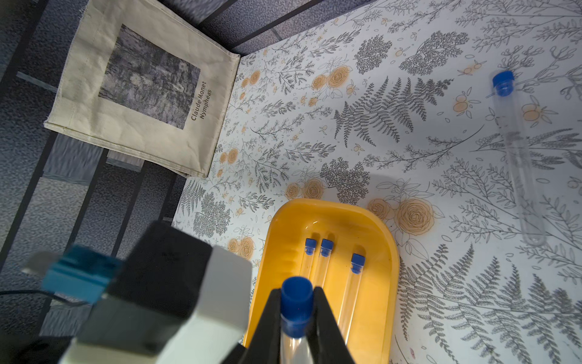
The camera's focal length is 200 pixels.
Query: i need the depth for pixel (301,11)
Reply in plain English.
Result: Along the camera's viewing axis, pixel (301,11) is 0.452 m out.
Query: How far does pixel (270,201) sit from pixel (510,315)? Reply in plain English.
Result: The 3D distance between pixel (510,315) and pixel (270,201) comes to 0.319 m.
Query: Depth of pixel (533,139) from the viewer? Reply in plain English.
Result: In camera coordinates, pixel (533,139) has a depth of 0.193 m.
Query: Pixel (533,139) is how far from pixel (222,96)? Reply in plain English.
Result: Pixel (222,96) and pixel (533,139) sit about 0.608 m from each other.
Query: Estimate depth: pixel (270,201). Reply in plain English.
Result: In camera coordinates, pixel (270,201) has a depth of 0.383 m.
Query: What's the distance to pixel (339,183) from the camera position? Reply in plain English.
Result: Pixel (339,183) appears at a camera distance of 0.305 m.
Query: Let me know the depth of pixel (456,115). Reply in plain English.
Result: The image puts pixel (456,115) at a depth of 0.236 m.
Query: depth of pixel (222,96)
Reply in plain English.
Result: Pixel (222,96) lies at roughly 0.577 m from the camera.
